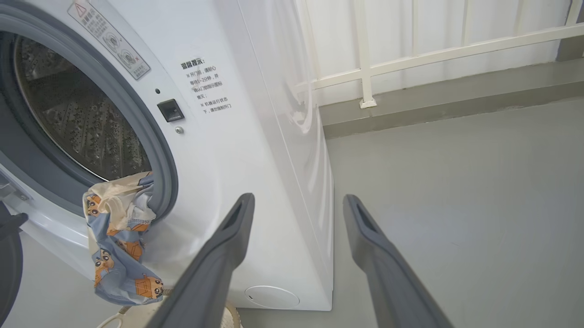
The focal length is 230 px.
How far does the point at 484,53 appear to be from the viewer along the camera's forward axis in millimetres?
779

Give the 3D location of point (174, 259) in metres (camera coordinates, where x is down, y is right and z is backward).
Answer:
(0.158, -0.196, -0.364)

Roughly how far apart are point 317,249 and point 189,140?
0.799ft

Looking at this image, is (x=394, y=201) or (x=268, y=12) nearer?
(x=268, y=12)

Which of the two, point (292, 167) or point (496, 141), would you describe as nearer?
point (292, 167)

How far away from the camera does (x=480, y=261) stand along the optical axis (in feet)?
1.333

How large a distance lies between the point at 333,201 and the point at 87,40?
565 millimetres

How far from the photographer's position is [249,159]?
215mm

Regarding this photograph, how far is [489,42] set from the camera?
28.44 inches

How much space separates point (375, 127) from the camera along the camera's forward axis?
0.828m

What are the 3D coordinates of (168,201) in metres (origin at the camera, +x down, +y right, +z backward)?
(0.052, -0.170, -0.302)

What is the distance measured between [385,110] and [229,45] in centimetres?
76.4

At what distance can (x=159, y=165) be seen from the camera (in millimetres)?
263

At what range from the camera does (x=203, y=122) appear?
198mm

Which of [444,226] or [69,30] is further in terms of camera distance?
[444,226]

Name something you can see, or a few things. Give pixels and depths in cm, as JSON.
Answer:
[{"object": "white railing", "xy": [415, 59], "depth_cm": 77.1}]

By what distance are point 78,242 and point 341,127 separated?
78.7 centimetres

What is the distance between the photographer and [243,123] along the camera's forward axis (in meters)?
0.193
